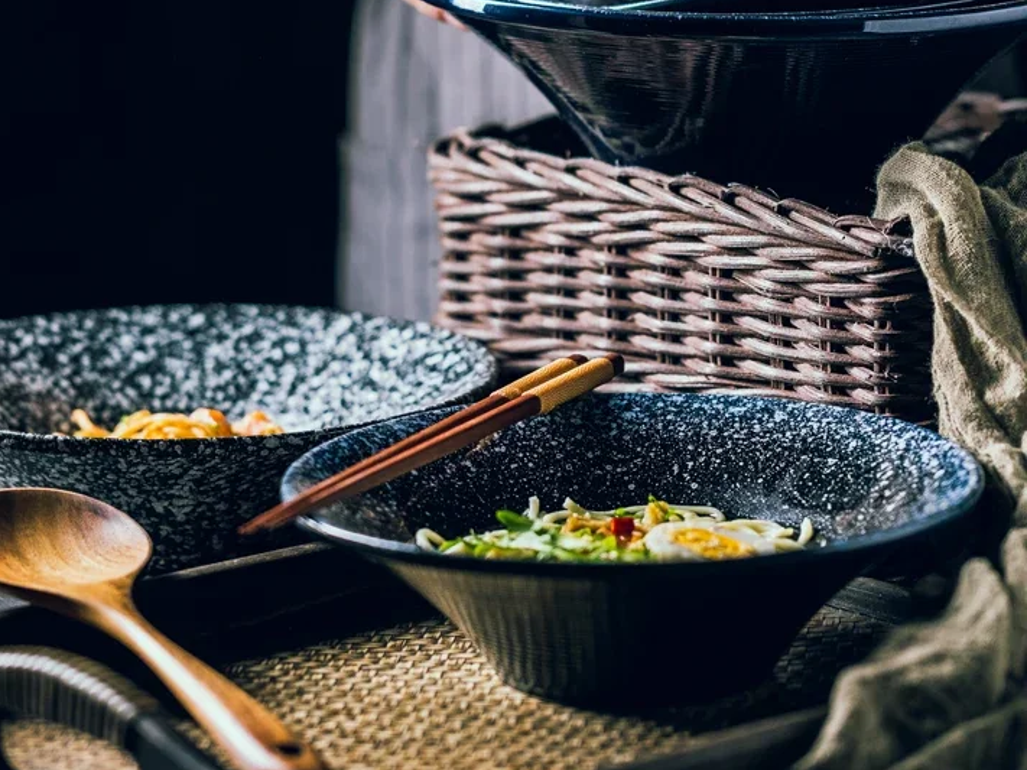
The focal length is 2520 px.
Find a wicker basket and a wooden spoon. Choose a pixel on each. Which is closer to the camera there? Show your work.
Wicker basket: pixel (678, 278), depth: about 90.2 cm
Wooden spoon: pixel (100, 594), depth: about 73.1 cm
Comparison: 73.1 < 90.2
Answer: wooden spoon
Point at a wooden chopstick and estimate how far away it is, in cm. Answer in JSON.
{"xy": [448, 438], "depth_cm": 76.1}
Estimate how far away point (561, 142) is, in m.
1.052
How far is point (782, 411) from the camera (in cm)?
80.3
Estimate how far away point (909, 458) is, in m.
0.766
